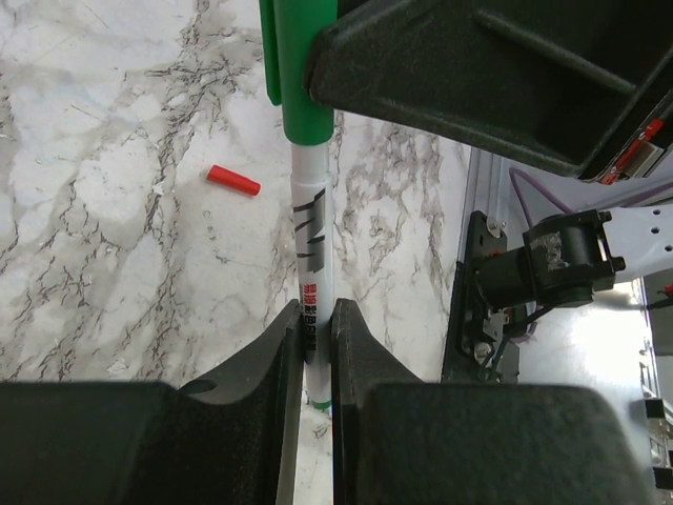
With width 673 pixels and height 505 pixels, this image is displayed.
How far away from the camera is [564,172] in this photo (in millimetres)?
108

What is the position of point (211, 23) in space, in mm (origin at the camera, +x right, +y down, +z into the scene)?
(-114, -208, 362)

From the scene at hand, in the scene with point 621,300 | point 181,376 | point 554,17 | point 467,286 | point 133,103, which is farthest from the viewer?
point 621,300

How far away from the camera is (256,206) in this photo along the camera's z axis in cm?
33.6

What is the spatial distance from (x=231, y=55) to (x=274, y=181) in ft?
0.40

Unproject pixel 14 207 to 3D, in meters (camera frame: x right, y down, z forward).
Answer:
(-0.187, -0.029, 0.233)

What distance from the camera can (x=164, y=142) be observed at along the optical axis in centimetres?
30.2

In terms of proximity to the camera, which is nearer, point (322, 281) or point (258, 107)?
point (322, 281)

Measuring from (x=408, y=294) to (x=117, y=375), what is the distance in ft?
0.89

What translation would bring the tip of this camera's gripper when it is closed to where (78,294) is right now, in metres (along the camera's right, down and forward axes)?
(-0.147, 0.003, 0.091)

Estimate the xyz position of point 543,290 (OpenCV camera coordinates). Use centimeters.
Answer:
(20.0, 3.2, 40.5)

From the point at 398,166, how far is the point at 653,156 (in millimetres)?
373

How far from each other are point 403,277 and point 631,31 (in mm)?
334

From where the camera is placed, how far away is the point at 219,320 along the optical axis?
0.29m

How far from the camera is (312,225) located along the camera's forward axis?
0.323 ft

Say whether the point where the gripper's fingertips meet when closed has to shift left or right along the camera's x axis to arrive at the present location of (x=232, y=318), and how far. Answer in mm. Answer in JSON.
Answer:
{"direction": "left", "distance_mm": 70}

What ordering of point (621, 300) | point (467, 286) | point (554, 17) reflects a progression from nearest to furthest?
1. point (554, 17)
2. point (467, 286)
3. point (621, 300)

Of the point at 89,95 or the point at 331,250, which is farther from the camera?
the point at 89,95

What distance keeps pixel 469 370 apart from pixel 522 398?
44.0cm

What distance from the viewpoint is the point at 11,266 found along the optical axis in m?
0.22

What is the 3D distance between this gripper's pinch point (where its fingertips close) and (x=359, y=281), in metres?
0.23

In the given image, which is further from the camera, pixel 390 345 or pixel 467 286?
pixel 467 286

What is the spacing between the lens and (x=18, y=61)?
257 millimetres

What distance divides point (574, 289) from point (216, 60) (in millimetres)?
387

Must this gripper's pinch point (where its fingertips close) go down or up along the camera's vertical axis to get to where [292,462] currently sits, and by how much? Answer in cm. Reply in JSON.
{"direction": "down", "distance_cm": 3.2}

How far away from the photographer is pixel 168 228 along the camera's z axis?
285 millimetres

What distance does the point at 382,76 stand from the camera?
0.258 feet
